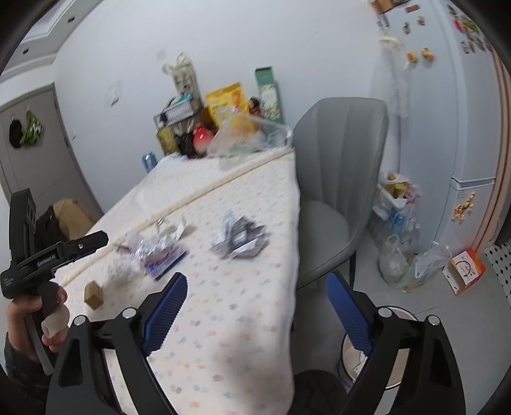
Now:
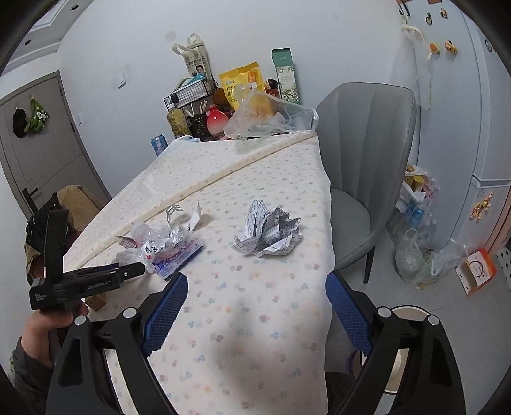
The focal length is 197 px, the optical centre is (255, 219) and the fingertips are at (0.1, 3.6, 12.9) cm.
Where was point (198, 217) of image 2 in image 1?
[183, 228]
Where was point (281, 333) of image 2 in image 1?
[248, 320]
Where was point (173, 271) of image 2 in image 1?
[162, 272]
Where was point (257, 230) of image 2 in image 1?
[228, 235]
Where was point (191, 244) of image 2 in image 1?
[177, 250]
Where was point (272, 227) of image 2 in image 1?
[240, 232]
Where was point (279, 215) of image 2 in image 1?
[245, 222]
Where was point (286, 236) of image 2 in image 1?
[252, 240]
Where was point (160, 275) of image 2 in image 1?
[151, 276]
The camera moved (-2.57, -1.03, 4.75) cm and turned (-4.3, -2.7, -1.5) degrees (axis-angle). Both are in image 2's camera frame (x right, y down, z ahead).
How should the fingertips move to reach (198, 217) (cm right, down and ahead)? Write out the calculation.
Match in image 1: (183, 228)
Lens distortion: small
Without the rotation = (183, 228) rotated by (4.3, 2.7, 1.5) degrees = (193, 211)
Shift in y = 211 - 217 = -6 px, too small to triangulate
Depth ≈ 29.8 cm
Right of the camera ≈ -9.0 cm
Down from the camera ≈ -0.2 cm
Offset = (right, down, depth) - fingertips = (-9.0, -0.2, 29.8) - (0.1, 3.6, 12.9) = (-9.1, -3.8, 16.9) cm
Between the fingers? no
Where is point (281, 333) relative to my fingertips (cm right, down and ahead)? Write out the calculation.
Match in image 1: (248, 320)
Lens distortion: too large to triangulate
Depth ≈ 15.6 cm
Right of the camera ≈ 2.3 cm
Down from the camera ≈ 10.4 cm
Offset = (right, down, depth) - fingertips = (2.3, 10.4, 15.6) - (0.1, 3.6, 12.9) = (2.2, 6.8, 2.7) cm
Between the fingers? no
